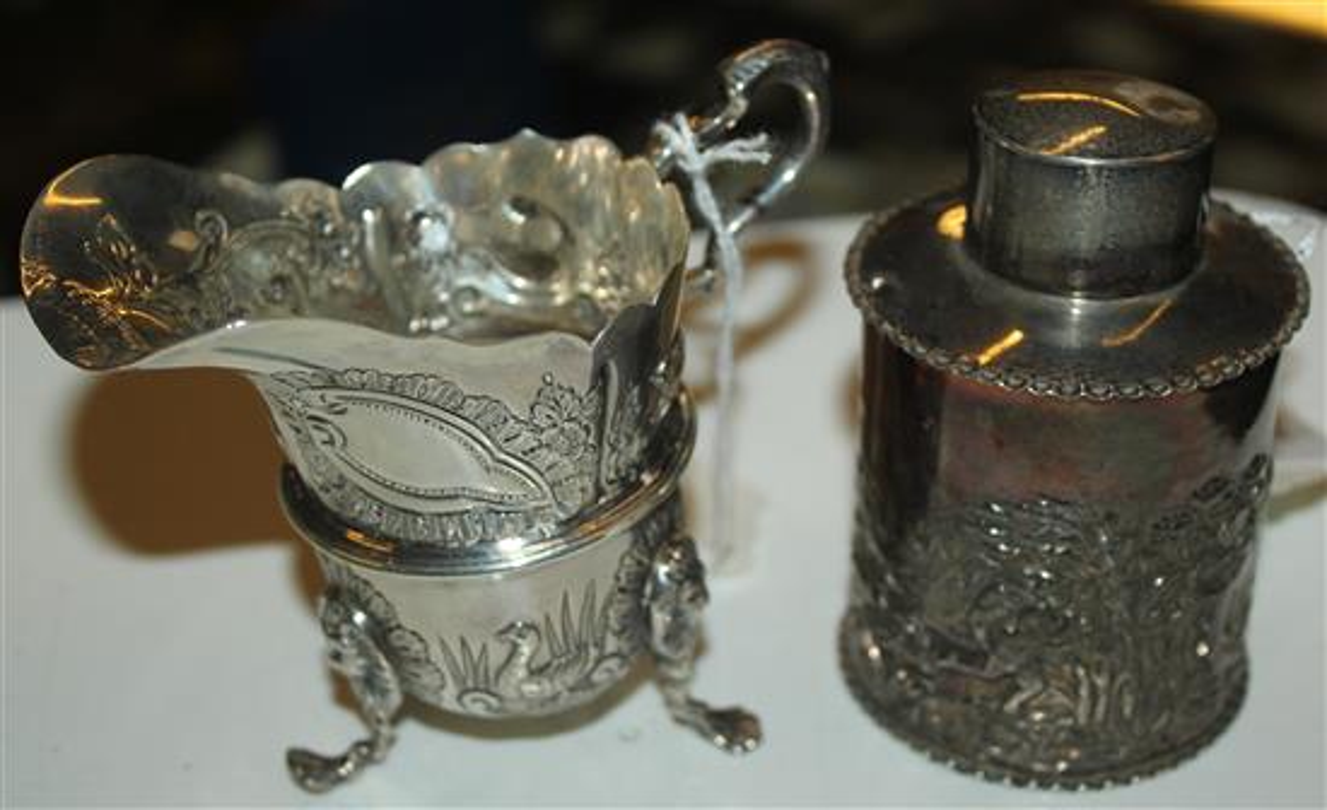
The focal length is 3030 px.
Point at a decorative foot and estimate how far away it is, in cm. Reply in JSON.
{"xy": [684, 644], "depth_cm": 46.0}
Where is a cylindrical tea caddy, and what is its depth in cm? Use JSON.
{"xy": [1062, 439], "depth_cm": 42.6}
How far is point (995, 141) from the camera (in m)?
0.423
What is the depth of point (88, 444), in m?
0.536
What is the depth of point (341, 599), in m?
0.448
